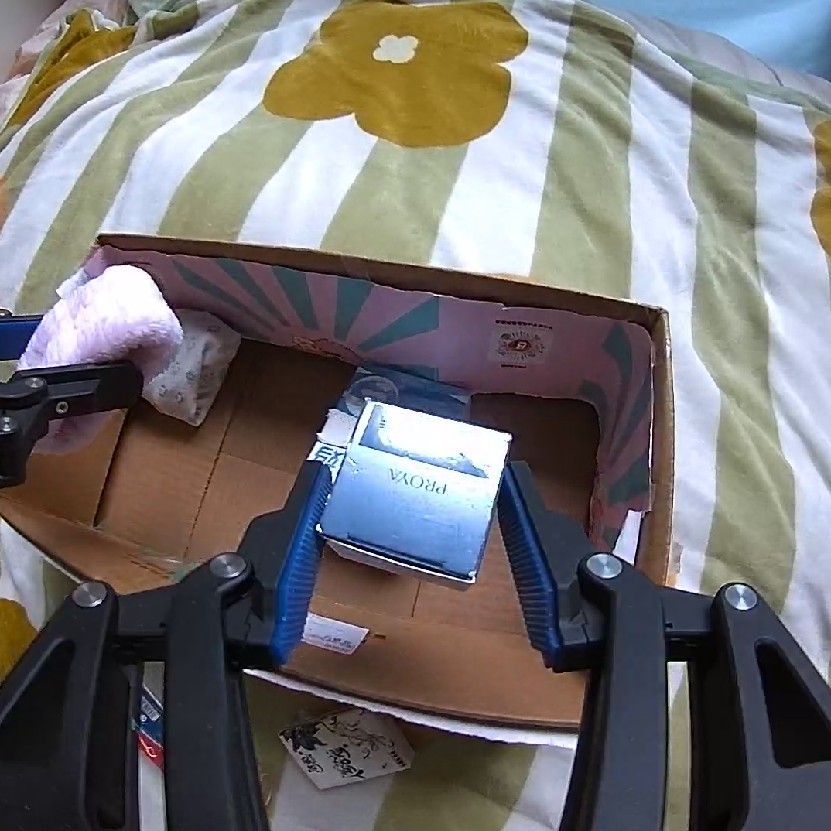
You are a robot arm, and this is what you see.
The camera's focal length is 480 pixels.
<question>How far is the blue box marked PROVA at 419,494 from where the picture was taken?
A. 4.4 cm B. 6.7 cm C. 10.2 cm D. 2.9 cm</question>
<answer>C.</answer>
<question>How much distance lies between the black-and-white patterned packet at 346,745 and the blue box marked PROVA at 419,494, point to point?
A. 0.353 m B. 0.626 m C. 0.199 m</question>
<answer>C.</answer>
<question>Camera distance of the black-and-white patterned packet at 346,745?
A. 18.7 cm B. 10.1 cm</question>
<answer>A.</answer>
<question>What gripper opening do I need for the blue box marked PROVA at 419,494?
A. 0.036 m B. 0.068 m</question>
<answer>A.</answer>
